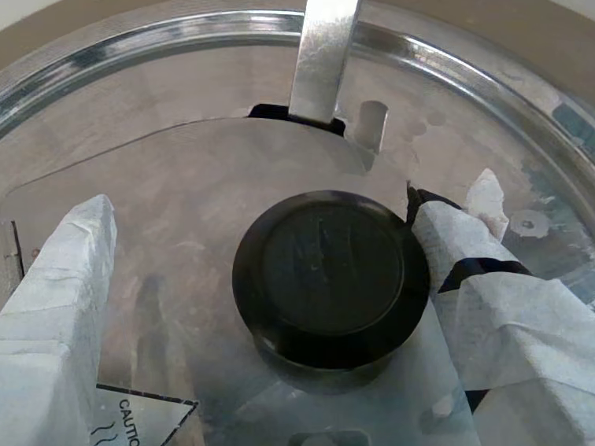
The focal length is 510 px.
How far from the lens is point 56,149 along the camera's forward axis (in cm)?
15.9

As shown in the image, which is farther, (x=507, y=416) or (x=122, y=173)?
(x=122, y=173)

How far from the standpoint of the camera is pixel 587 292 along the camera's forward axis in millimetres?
134

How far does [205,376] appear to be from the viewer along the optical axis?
117 millimetres

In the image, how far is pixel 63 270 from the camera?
0.090 metres

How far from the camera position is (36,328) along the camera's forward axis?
3.04 inches

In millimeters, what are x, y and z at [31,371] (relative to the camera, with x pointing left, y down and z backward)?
(39, 22, -69)

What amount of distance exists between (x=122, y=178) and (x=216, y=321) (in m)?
0.053

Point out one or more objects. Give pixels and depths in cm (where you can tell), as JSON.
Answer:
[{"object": "black knob", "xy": [330, 270]}, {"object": "lid", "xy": [191, 180], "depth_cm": 14.1}]

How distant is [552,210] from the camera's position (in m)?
0.144

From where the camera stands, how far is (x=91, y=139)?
0.159m

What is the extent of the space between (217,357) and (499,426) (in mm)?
61

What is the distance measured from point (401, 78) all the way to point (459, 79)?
0.055 feet

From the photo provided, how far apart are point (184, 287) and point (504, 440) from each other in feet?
0.250

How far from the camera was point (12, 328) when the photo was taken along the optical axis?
77 millimetres

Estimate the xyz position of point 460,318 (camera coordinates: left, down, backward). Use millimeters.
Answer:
(-30, 18, -101)

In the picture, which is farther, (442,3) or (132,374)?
(442,3)

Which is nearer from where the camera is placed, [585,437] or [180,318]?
[585,437]
